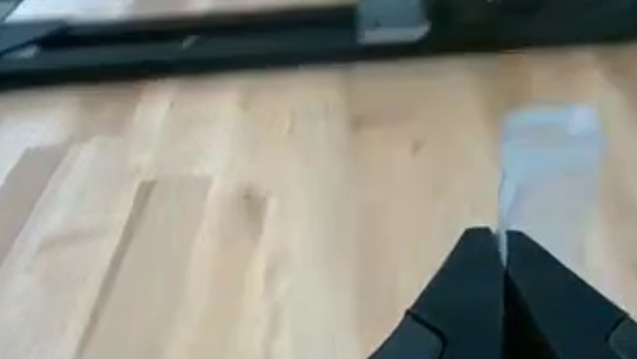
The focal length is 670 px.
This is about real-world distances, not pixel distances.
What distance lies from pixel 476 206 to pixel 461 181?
2.4cm

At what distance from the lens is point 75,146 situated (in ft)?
1.578

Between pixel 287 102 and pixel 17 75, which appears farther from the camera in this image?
pixel 17 75

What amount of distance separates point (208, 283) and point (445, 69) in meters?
0.247

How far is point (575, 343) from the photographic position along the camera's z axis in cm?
6.6

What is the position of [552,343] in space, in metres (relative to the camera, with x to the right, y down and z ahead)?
(0.024, 0.017, 0.067)

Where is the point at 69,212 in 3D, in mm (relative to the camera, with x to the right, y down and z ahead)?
(-143, 19, 425)

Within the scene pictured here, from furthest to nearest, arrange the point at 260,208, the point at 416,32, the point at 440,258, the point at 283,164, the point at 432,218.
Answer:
the point at 416,32 > the point at 283,164 > the point at 260,208 > the point at 432,218 > the point at 440,258

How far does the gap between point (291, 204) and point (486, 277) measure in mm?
320

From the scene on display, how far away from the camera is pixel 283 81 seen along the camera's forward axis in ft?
1.693

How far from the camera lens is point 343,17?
55.2cm

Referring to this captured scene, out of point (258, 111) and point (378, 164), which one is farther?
point (258, 111)

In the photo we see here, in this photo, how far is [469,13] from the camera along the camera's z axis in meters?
0.501

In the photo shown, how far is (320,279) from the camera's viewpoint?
13.91 inches

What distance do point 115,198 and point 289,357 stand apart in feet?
0.558

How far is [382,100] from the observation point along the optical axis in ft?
1.569

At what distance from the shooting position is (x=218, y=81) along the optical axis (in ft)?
1.730

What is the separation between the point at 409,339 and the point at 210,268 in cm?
31.0

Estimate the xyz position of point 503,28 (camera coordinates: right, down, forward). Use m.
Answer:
(0.143, -0.117, 0.501)

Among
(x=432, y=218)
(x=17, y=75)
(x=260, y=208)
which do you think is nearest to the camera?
(x=432, y=218)

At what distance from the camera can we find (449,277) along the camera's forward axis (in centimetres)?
8.5

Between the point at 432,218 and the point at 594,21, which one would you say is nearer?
the point at 432,218

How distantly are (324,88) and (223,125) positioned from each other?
0.257ft
